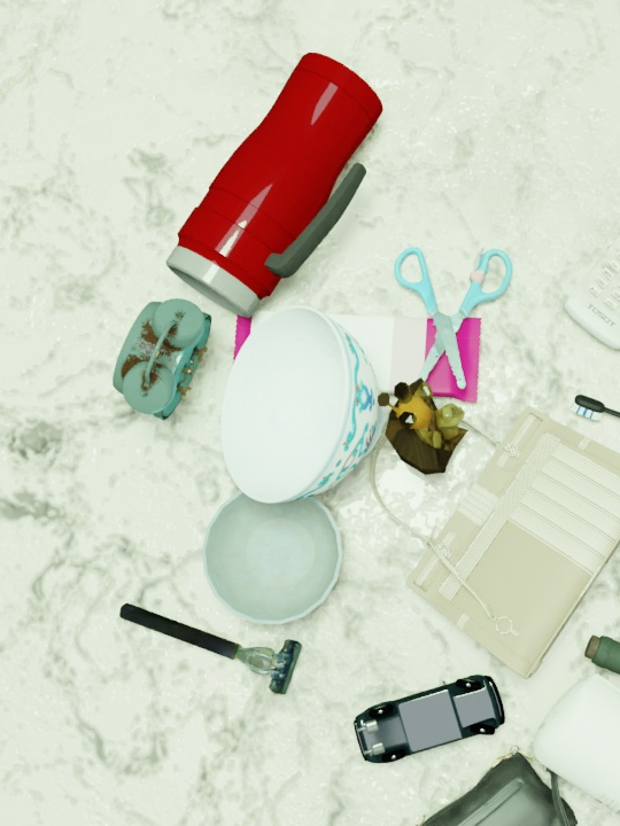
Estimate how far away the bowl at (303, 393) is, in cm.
78.0
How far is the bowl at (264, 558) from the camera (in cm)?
80.9
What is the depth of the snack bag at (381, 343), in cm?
83.7
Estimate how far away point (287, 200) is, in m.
0.776
